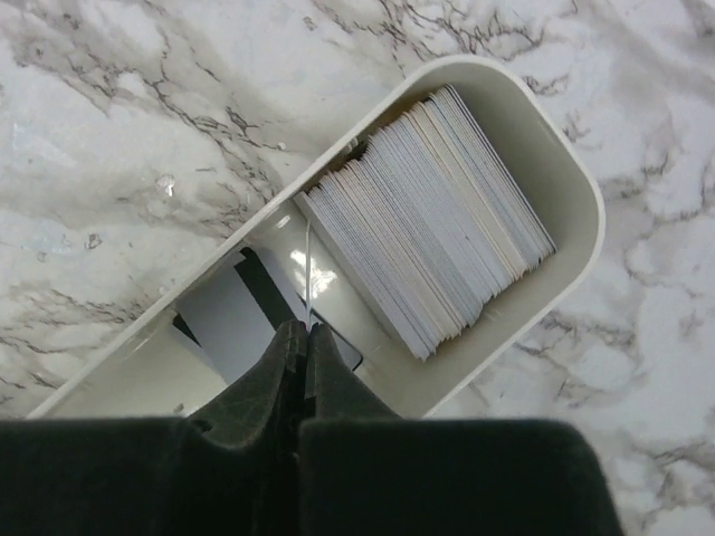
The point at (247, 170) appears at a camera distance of 0.240m.
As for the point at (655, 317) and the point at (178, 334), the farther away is the point at (655, 317).
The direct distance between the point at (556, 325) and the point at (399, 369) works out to 0.107m.
